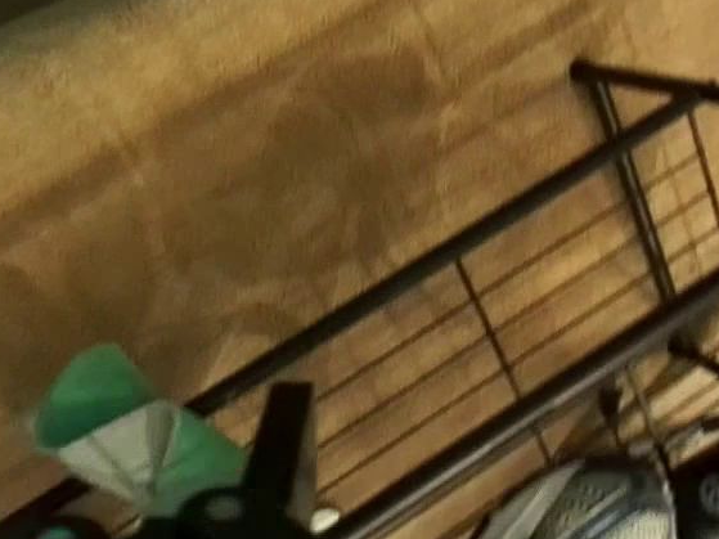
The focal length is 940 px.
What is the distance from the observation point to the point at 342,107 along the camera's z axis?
0.663m

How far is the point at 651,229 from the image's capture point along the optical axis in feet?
2.579

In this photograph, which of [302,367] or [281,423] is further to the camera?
[302,367]

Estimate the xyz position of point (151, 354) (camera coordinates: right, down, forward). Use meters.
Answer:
(-0.146, 0.060, 0.664)

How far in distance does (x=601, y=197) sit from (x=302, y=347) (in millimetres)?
304

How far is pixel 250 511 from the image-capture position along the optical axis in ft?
0.373

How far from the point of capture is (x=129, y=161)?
0.619m

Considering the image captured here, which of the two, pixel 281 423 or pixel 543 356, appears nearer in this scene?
pixel 281 423

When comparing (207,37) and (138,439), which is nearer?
(138,439)

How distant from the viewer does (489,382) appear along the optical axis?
2.553 feet

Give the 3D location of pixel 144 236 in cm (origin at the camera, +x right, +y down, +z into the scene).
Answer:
(-14.3, -2.2, 63.8)

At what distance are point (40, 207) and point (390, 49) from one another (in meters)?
0.257

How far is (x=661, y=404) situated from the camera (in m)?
0.854

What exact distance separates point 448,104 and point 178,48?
0.651 feet

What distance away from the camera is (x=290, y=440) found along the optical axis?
0.133m

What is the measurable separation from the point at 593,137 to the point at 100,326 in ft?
1.314

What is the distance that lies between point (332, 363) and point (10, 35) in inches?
12.45

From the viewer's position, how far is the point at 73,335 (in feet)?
2.104

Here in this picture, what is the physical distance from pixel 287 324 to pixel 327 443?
4.32 inches

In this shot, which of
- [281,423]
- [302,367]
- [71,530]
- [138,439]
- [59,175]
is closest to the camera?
[71,530]

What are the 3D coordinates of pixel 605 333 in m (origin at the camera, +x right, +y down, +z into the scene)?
(0.212, 0.056, 0.808)

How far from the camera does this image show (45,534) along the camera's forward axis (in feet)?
0.348

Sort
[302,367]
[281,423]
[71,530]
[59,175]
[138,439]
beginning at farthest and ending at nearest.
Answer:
[302,367] → [59,175] → [138,439] → [281,423] → [71,530]
